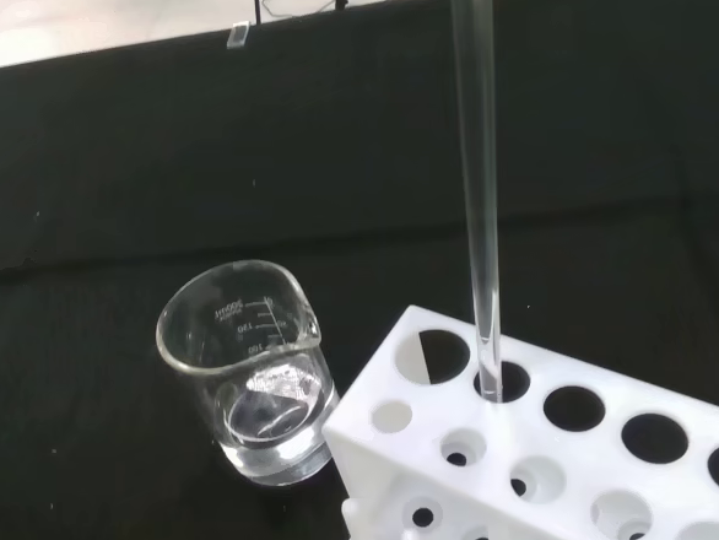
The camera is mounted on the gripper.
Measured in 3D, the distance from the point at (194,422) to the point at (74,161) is three hundred twenty-six millimetres.
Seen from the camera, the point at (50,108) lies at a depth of seven hundred twenty-four millimetres.
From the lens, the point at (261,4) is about two thousand six hundred twenty-two millimetres away.
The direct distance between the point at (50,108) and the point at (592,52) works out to four hundred ninety-seven millimetres.
